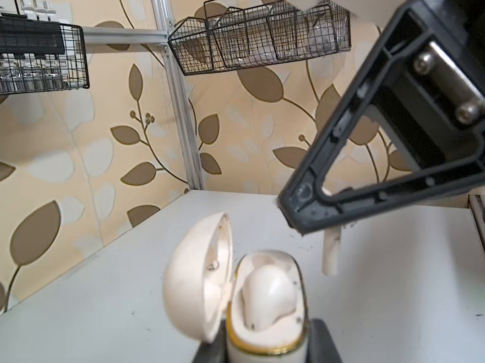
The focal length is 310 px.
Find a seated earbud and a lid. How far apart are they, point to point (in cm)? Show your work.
Seated earbud: at (265, 292), depth ≈ 7.9 cm
Lid: at (197, 274), depth ≈ 7.8 cm
Offset in the image plane ≈ 1.8 cm
Depth offset = 7.9 − 7.8 = 0.1 cm
Distance = √(offset in the image plane² + depth offset²) = √(1.8² + 0.1²) = 1.8 cm
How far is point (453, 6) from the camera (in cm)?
10.4
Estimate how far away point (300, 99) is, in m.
0.76
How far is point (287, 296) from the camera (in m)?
0.08
